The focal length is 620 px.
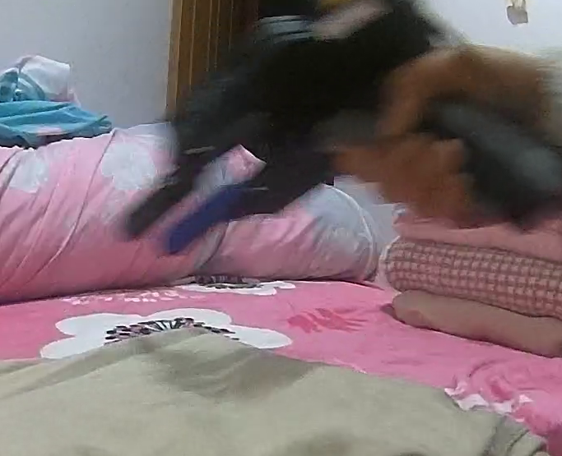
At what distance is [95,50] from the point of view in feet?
8.887

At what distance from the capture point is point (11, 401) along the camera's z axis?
22.9 centimetres

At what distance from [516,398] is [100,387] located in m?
0.264

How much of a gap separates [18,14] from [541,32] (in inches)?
83.88

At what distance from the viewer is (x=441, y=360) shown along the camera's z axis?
1.767 ft

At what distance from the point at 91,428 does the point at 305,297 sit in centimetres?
69.1

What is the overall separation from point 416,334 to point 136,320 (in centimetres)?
31.2

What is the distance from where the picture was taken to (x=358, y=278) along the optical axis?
4.047 feet

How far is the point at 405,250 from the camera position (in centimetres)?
78.3

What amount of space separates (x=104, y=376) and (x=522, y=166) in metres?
0.199

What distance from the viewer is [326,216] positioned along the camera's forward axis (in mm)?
1174

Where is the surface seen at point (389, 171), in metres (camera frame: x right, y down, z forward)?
(0.048, -0.026, 0.269)

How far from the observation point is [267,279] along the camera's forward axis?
1.100m

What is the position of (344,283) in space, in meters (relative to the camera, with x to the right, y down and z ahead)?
(0.117, 0.100, 1.131)

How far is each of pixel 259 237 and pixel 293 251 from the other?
0.252ft

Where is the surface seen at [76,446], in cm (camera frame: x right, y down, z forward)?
(-6.8, 7.1, 18.7)

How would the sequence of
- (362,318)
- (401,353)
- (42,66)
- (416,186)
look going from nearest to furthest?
1. (416,186)
2. (401,353)
3. (362,318)
4. (42,66)

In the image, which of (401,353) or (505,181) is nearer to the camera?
(505,181)

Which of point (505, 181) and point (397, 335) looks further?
point (397, 335)

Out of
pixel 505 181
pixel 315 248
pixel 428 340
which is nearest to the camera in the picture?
pixel 505 181

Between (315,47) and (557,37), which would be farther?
(557,37)

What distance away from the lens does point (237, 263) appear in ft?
3.433

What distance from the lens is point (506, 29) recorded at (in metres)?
1.752
